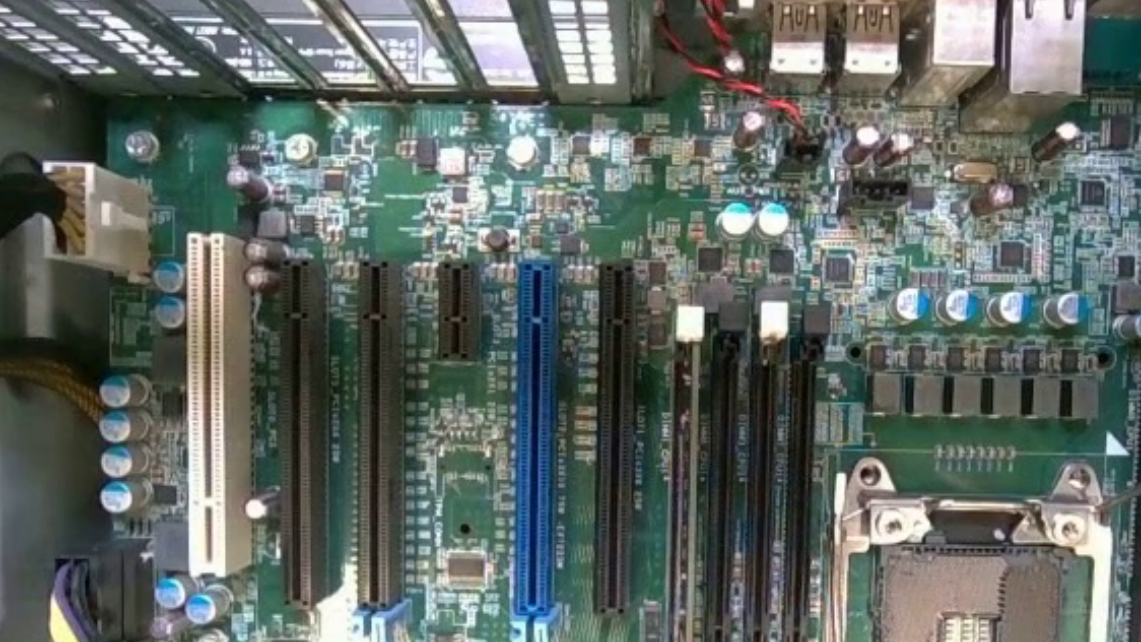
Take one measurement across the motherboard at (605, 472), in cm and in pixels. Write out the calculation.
Real size ≈ 26.8 cm
Edge pixels: (110, 487), (1135, 457)
Size in pixels = sqrt((1135 - 110)^2 + (487 - 457)^2) = 1025 px
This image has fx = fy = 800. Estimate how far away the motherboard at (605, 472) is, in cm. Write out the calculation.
Distance = focal length * real size / size in pixels = 800 * 26.8 / 1025 = 20.9 cm
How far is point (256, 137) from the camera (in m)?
0.208
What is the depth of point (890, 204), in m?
0.202
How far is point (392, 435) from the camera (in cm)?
20.8
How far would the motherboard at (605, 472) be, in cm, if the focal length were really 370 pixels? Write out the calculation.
Distance = focal length * real size / size in pixels = 370 * 26.8 / 1025 = 9.7 cm
